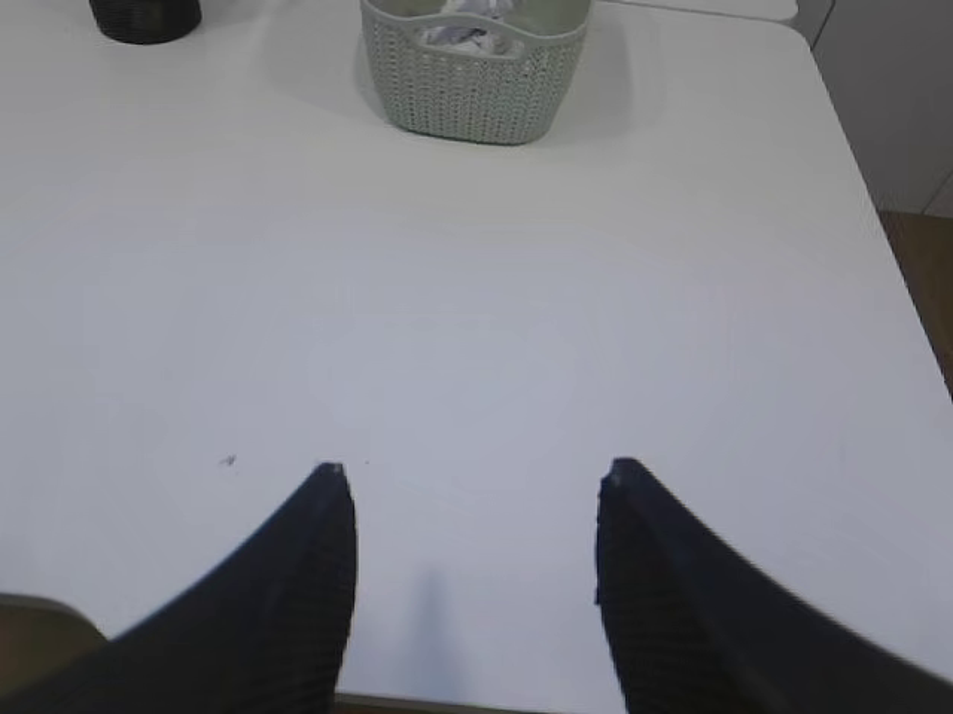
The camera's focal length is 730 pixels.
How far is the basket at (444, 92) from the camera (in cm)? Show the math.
Physical size ≈ 13.6 cm
Opposite edges: (371, 72), (574, 72)
Size in the image = 574 - 371 = 203 px
Distance = focal length × physical size / size in the image = 730 × 13.6 / 203 = 48.9 cm
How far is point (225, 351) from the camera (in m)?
0.395
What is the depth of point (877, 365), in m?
0.429
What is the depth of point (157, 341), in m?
0.396
